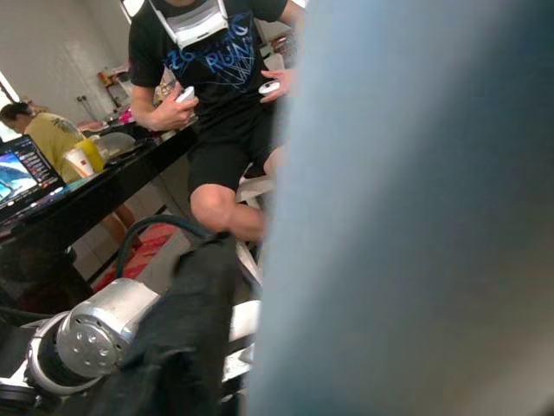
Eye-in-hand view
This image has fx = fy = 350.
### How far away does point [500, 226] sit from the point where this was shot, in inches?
Around 3.4 in

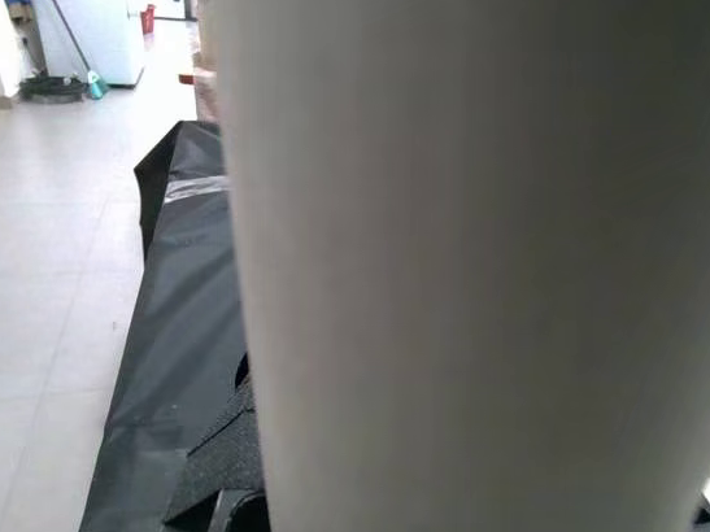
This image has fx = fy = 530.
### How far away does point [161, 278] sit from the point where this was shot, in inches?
Around 15.6 in

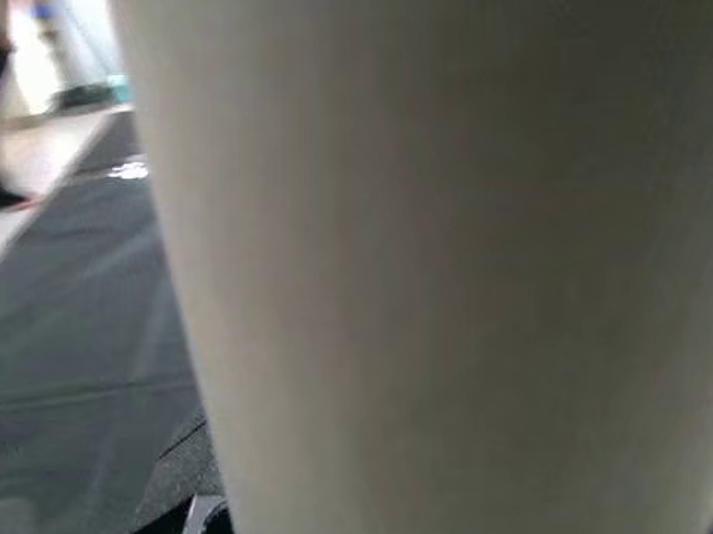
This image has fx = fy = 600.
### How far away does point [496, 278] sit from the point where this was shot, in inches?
Around 1.6 in

